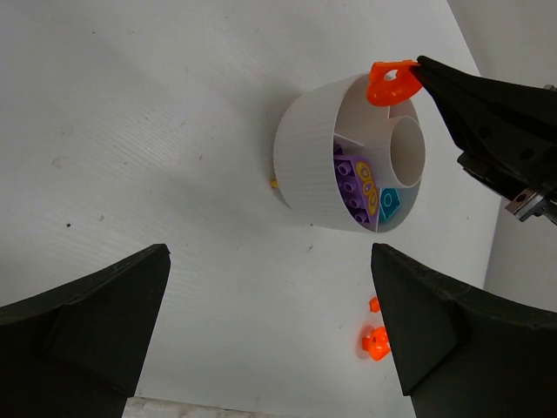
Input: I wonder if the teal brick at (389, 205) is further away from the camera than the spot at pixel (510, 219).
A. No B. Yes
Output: A
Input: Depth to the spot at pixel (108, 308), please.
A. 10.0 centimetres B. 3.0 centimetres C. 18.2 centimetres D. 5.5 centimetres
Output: A
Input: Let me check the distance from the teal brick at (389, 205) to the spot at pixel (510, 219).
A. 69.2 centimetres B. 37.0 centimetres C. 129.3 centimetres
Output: A
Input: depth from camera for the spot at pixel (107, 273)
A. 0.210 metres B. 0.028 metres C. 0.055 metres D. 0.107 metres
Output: D
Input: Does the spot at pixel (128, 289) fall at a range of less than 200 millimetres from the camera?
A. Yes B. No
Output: A
